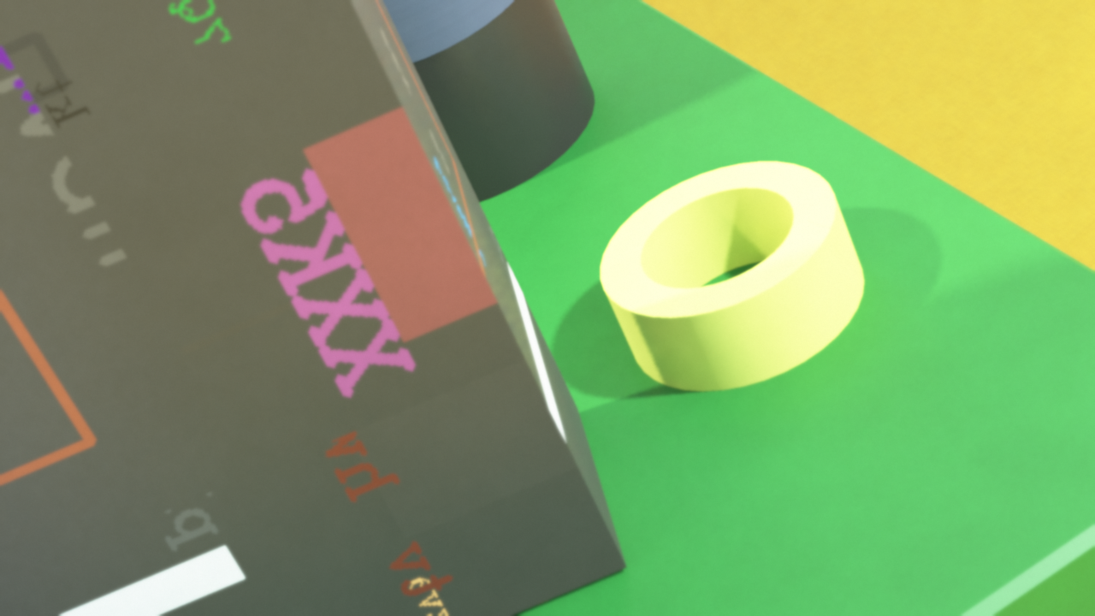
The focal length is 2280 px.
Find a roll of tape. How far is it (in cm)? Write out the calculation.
Location: (748, 306)
Opposite edges: (619, 322), (846, 231)
Apparent size = √((846 - 619)² + (322 - 231)²) = 245 px
Physical size ≈ 4.8 cm
Depth = focal length · physical size / apparent size = 2280 · 4.8 / 245 = 44.7 cm
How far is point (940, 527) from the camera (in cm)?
39.0
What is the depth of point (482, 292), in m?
0.376
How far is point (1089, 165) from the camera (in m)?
1.732
